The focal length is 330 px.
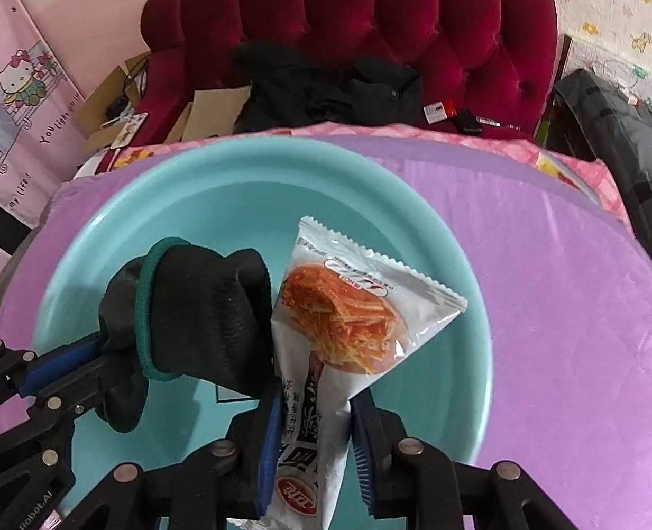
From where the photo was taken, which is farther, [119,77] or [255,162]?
[119,77]

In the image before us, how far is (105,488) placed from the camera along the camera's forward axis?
0.049 m

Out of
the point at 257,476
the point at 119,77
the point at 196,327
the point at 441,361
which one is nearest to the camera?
the point at 257,476

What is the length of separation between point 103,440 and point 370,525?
181 millimetres

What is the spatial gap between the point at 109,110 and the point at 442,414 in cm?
130.4

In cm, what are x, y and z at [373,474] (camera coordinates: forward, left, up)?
(6.7, -1.2, -5.1)

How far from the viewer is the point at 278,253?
0.776 feet

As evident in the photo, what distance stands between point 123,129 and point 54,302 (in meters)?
0.814

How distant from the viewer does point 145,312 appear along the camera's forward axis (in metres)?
0.111

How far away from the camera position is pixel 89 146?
84.8 cm

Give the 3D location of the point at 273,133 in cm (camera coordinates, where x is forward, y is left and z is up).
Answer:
(38.5, 6.5, 16.8)

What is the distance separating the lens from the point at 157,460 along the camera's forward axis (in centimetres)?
18.4

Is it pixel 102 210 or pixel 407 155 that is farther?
pixel 407 155

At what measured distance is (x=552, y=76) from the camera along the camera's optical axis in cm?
67.9

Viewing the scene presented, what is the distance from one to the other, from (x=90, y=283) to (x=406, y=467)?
22.8 cm

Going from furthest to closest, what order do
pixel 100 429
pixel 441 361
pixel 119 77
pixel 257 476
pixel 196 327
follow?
pixel 119 77 > pixel 100 429 > pixel 441 361 > pixel 196 327 > pixel 257 476

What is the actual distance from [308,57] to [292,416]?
859 mm

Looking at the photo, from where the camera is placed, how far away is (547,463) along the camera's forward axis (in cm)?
15.7

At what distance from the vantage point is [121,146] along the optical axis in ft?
2.293

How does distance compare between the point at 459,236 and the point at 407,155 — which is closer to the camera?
the point at 459,236

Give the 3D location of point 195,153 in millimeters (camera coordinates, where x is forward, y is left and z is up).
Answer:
(200, 87, 78)

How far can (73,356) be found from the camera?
0.395 feet

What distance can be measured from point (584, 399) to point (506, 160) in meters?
0.235
